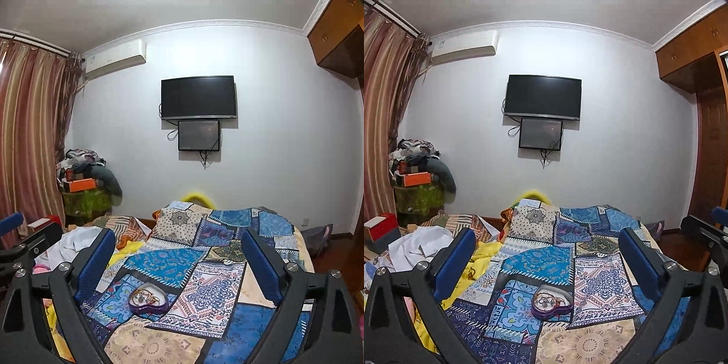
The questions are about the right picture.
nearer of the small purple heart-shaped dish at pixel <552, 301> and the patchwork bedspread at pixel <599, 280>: The small purple heart-shaped dish
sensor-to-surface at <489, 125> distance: 1.61 m
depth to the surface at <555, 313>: 0.31 m
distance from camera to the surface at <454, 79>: 1.50 m
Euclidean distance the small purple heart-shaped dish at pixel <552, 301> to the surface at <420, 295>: 0.38 m
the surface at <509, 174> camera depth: 1.70 m
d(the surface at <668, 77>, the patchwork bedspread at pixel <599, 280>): 2.27 m
